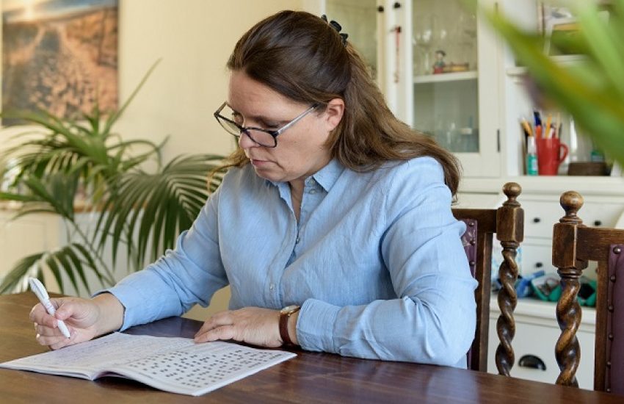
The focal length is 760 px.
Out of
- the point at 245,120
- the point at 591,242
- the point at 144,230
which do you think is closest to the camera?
the point at 591,242

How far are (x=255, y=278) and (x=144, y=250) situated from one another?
1.36 meters

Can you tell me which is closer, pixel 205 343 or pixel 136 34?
pixel 205 343

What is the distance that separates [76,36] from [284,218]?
123 inches

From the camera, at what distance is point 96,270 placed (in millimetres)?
2768

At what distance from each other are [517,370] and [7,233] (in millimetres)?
2637

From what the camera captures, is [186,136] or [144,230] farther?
[186,136]

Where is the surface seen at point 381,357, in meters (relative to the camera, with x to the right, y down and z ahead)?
(0.10, 0.23, 1.13)

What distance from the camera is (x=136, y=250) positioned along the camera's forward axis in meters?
3.36

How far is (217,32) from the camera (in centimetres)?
347

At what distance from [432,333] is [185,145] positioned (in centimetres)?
269

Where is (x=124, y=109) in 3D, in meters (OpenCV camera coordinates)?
(-0.94, -0.46, 3.77)

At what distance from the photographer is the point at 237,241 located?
1.47 metres

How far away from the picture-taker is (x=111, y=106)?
399 cm

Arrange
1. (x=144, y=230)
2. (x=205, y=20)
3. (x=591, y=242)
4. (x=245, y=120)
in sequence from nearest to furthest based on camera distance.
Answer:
(x=591, y=242), (x=245, y=120), (x=144, y=230), (x=205, y=20)

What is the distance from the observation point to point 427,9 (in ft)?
9.00

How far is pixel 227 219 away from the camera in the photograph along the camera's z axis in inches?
59.9

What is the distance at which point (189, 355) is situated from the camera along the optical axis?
1116mm

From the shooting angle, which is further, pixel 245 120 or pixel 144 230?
pixel 144 230

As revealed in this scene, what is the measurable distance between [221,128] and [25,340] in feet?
7.31

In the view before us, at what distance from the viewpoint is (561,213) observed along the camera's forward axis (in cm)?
246

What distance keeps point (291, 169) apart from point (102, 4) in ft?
9.77

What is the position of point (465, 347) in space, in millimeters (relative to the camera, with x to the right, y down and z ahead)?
(233, 221, 1152)
